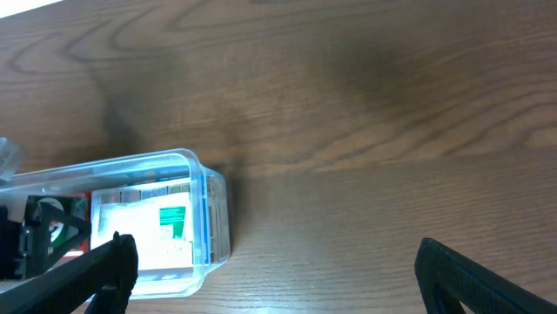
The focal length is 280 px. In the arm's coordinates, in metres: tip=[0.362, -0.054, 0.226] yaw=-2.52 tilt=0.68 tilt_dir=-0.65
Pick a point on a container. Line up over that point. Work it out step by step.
Container: pixel (161, 167)
Going straight down, the gripper lands at: (324, 230)
Gap right in the picture: about -0.167 m
Gap up in the picture: about 0.066 m
Picture right, in the arm's axes = (cos(yaw), sin(yaw)) = (cos(-2.52), sin(-2.52)) = (-0.813, -0.582)
Picture up, in the arm's axes = (-sin(yaw), cos(yaw)) = (0.582, -0.813)
Move = gap right * picture right + gap up * picture up = -0.167 * (-0.813, -0.582) + 0.066 * (0.582, -0.813) = (0.174, 0.044) m
Goal = tip + move = (0.362, -0.054) + (0.174, 0.044) = (0.536, -0.010) m
Length of the move = sqrt(0.174^2 + 0.044^2) = 0.179 m
Lined up before the move (within 0.02 m)? 0.179 >= 0.02, so no
